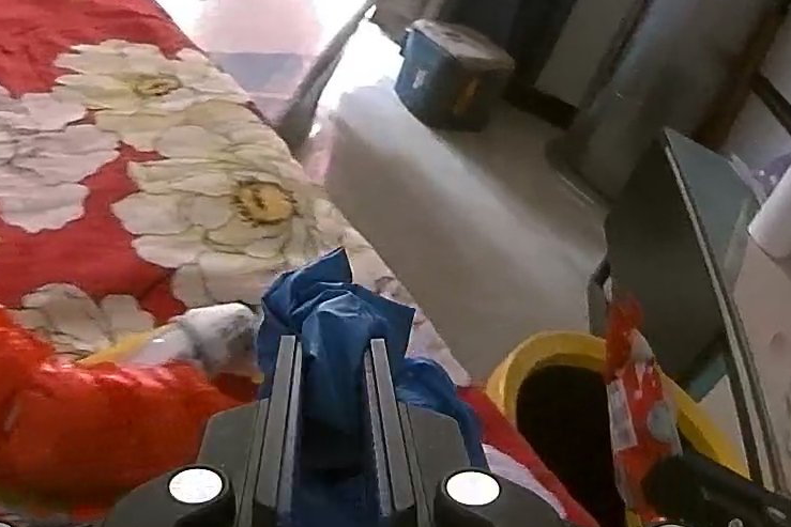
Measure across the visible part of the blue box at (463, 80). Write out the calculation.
True span ≈ 31.6 cm
Opposite edges: (401, 66), (503, 89)
Span in pixels = √((503 − 401)² + (89 − 66)²) = 105 px
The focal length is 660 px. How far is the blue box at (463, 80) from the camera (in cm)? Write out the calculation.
Depth = focal length × true span / span in pixels = 660 × 31.6 / 105 = 198.6 cm
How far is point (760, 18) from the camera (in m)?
1.615
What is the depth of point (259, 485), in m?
0.077
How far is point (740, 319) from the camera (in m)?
0.790
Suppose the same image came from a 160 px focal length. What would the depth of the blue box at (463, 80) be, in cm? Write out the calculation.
Depth = focal length × true span / span in pixels = 160 × 31.6 / 105 = 48.2 cm
